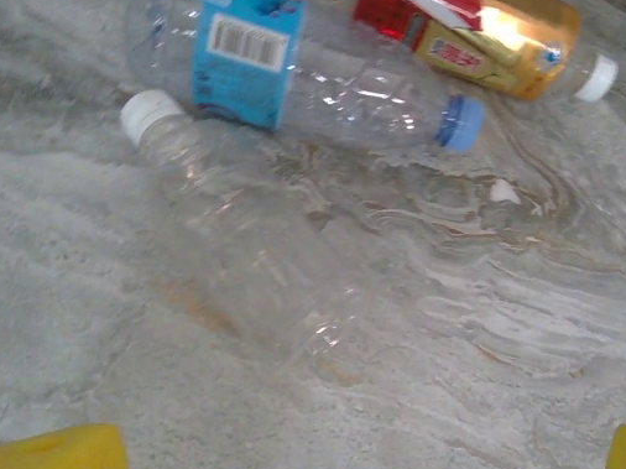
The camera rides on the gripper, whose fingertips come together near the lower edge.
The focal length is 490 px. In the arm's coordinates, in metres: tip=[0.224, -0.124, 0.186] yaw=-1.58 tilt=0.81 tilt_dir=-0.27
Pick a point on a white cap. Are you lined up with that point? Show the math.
White cap: at (595, 88)
Going straight down, the gripper lands at: (277, 442)
Gap right in the picture ≈ 0.198 m
Gap up in the picture ≈ 0.228 m
Picture right, in the arm's axes = (cos(yaw), sin(yaw)) = (cos(-1.58), sin(-1.58)) = (-0.009, -1.000)
Picture up, in the arm's axes = (-sin(yaw), cos(yaw)) = (1.000, -0.009)
Move = gap right · picture right + gap up · picture up = 0.198 · (-0.009, -1.000) + 0.228 · (1.000, -0.009) = (0.226, -0.200) m
Target = tip + move = (0.224, -0.124) + (0.226, -0.200) = (0.450, -0.324) m
Length of the move = √(0.226² + (-0.200)²) = 0.302 m
Lined up (within 0.02 m)? 0.302 ≥ 0.02, so no
